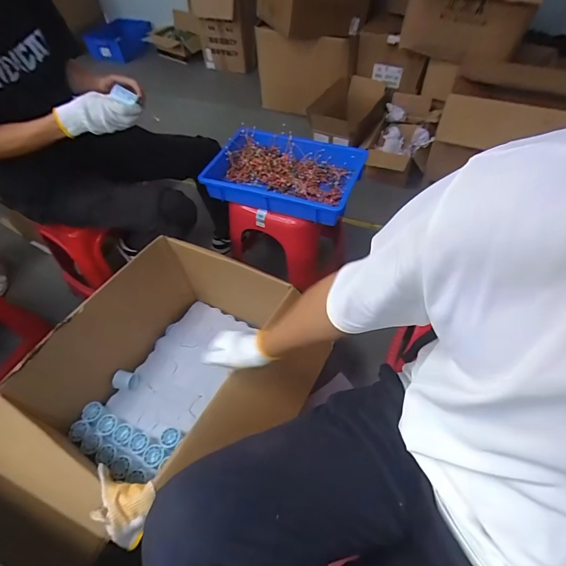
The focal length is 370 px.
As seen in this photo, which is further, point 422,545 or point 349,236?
point 349,236

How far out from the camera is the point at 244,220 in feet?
4.063

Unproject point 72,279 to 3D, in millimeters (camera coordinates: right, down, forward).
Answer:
(-845, -13, 1468)

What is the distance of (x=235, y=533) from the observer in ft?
1.117

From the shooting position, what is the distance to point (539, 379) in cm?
22.7

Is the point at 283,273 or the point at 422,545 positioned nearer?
the point at 422,545

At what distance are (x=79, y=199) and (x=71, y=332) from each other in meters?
0.378

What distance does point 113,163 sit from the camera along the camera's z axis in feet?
4.253

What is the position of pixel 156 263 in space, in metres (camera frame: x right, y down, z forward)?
(-0.403, -0.063, 1.160)

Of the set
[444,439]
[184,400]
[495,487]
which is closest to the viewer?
[495,487]

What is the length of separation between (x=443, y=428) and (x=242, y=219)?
0.995m

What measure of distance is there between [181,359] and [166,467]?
543 millimetres

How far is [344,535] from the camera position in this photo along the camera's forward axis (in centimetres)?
40.5

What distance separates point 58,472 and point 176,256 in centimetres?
64.4

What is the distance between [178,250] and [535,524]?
100.0 centimetres

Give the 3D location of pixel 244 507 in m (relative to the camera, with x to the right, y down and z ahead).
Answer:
(-0.037, 0.217, 0.354)

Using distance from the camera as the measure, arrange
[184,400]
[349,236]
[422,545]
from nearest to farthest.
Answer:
1. [422,545]
2. [184,400]
3. [349,236]

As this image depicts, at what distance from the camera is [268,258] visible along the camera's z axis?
5.455 ft

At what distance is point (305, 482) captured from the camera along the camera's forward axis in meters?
0.391

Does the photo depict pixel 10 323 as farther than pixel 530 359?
Yes

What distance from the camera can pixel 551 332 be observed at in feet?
0.699

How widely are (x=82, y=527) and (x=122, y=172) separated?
1.098 m

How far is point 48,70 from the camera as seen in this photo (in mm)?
957
